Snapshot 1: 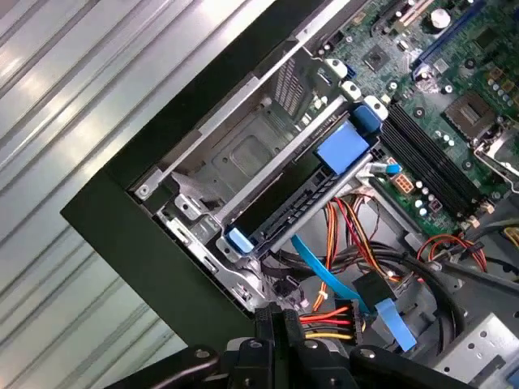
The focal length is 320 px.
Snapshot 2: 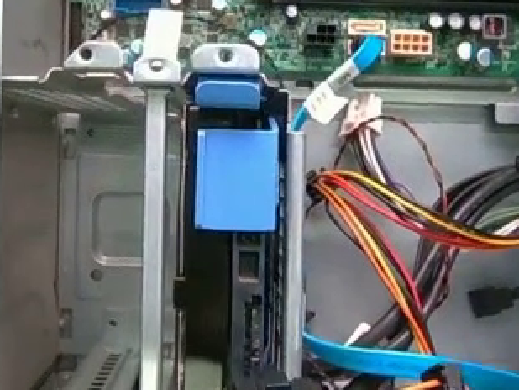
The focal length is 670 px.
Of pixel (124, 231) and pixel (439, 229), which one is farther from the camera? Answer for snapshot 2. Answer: Pixel (124, 231)
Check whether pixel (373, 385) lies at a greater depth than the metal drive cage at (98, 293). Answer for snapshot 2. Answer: No
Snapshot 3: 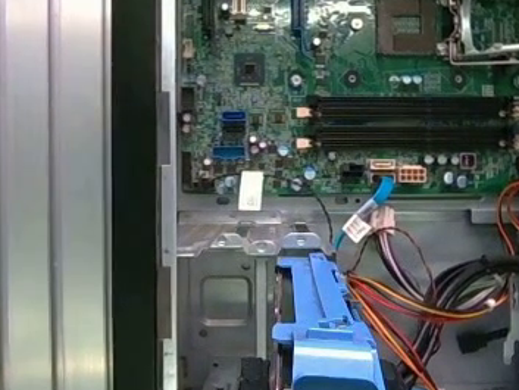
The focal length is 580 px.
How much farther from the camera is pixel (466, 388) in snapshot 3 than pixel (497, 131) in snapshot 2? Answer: 9.5 cm
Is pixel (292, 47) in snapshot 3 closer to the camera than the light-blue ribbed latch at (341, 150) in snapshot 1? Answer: No
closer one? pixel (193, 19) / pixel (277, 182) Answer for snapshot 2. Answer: Pixel (277, 182)
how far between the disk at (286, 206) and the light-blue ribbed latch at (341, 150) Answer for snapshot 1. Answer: Roughly 4.7 cm
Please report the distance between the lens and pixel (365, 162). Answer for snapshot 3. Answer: Roughly 40.1 cm
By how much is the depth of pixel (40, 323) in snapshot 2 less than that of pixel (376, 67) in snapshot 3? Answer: 11.3 cm
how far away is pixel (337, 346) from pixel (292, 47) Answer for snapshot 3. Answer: Roughly 30.2 cm
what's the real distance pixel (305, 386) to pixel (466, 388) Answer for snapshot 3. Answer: Roughly 35.1 cm
